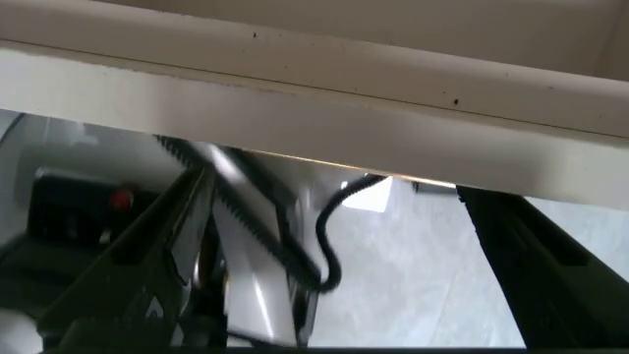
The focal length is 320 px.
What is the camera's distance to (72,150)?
1.445ft

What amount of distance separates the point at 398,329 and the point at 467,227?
304 millimetres

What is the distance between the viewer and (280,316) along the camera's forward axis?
0.46m

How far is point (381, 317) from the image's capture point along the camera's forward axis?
77.3cm

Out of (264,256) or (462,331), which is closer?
(264,256)

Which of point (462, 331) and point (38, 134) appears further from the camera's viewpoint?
point (462, 331)

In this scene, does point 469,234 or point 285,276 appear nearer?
point 285,276

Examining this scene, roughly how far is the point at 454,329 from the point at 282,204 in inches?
24.28

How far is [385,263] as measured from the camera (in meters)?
0.72

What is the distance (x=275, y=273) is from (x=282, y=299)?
4.1 cm

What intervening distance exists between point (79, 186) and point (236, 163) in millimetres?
234

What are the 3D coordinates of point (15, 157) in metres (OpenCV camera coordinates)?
(-0.409, -0.028, 0.438)

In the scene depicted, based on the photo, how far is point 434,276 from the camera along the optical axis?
2.391 ft

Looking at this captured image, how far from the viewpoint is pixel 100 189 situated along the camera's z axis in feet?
1.46

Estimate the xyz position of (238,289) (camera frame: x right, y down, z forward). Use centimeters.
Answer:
(-10.2, 15.4, 44.2)

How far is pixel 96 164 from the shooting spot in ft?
1.46

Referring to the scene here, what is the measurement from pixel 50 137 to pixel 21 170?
0.07 meters

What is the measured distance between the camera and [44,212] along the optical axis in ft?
1.45

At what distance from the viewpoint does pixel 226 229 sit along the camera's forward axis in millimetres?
421

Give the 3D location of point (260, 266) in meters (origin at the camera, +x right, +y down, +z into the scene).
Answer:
(-0.070, 0.122, 0.439)

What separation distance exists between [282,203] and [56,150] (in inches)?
12.74
